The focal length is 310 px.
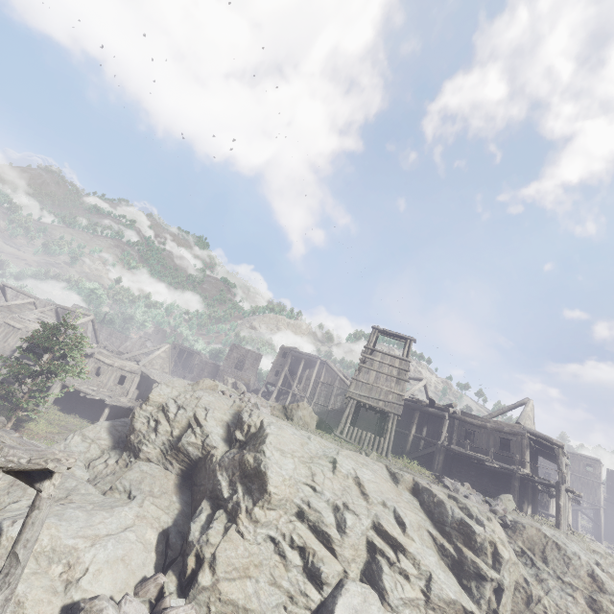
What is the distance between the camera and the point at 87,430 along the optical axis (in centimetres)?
1627

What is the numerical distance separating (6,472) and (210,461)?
7167mm

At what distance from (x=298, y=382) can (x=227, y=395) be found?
27381 millimetres

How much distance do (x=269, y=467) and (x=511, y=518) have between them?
12214 mm

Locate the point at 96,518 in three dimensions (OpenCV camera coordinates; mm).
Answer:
(-7251, 7284, 10570)

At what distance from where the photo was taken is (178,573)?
390 inches

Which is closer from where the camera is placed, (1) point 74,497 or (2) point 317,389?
(1) point 74,497

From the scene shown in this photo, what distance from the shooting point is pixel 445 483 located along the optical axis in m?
15.8

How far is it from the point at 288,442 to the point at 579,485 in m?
51.7

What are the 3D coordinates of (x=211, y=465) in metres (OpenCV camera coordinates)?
(-4.08, 6.78, 13.12)

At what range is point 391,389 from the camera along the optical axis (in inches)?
818

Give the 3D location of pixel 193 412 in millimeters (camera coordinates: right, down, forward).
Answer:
(-5673, 5242, 15320)

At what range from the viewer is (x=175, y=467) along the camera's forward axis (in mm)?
14227

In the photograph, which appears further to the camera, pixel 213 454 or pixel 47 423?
pixel 47 423

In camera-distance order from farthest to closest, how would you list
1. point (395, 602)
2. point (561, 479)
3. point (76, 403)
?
point (76, 403) > point (561, 479) > point (395, 602)

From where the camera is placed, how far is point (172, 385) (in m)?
17.1

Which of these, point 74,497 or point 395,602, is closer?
point 395,602

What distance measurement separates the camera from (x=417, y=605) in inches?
412

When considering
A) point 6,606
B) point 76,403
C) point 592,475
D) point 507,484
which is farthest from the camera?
point 592,475

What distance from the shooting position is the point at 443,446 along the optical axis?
900 inches

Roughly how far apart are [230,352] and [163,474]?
141 feet

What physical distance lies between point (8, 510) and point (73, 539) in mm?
2831

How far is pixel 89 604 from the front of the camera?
7.71 m
